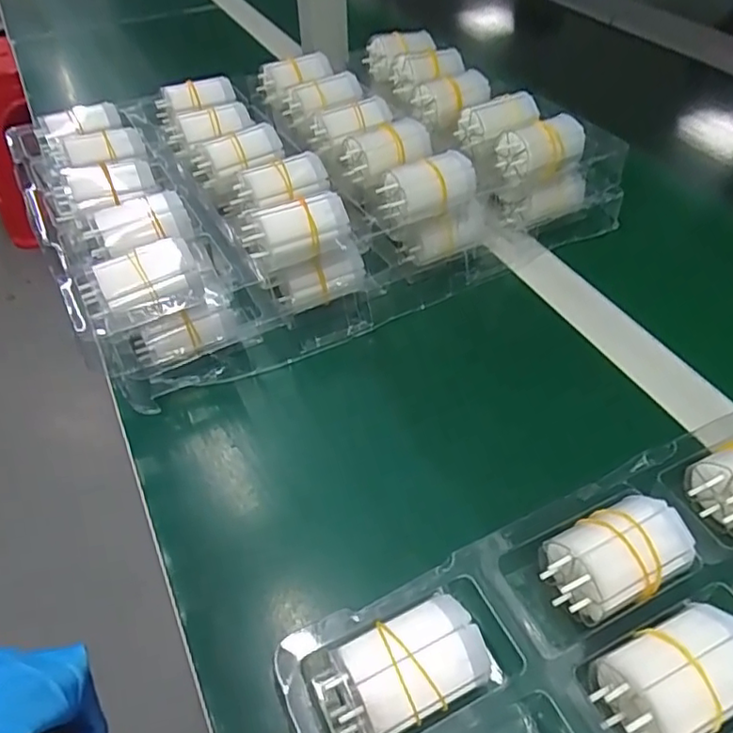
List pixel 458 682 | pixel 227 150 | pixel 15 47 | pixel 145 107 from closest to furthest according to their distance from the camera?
pixel 458 682, pixel 227 150, pixel 145 107, pixel 15 47

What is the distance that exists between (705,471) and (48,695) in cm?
32.4

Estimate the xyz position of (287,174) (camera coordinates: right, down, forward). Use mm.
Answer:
(-54, -130, 402)

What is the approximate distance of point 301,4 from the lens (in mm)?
598

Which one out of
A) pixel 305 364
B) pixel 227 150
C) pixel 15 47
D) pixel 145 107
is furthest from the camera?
pixel 15 47

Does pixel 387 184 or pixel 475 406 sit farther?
pixel 475 406

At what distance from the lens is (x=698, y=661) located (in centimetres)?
22.8

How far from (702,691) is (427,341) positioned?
26.8 cm

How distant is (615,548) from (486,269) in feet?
0.81

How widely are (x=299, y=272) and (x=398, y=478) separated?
0.19 meters

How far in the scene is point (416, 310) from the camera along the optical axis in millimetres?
425

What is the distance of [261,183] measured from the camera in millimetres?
402

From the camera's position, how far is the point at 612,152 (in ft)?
1.47

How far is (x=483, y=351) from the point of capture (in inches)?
17.74

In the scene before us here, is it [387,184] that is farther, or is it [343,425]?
[343,425]

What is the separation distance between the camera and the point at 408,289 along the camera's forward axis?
419 millimetres

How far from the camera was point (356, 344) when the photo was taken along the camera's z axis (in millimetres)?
408

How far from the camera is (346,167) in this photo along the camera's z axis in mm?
448

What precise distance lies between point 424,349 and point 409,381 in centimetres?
2.8

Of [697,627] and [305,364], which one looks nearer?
[697,627]

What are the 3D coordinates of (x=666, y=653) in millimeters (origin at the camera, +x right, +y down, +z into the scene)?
(117, 112, 230)

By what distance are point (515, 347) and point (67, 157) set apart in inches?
14.41

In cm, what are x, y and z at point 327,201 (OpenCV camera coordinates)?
(-2.5, -10.5, 38.0)
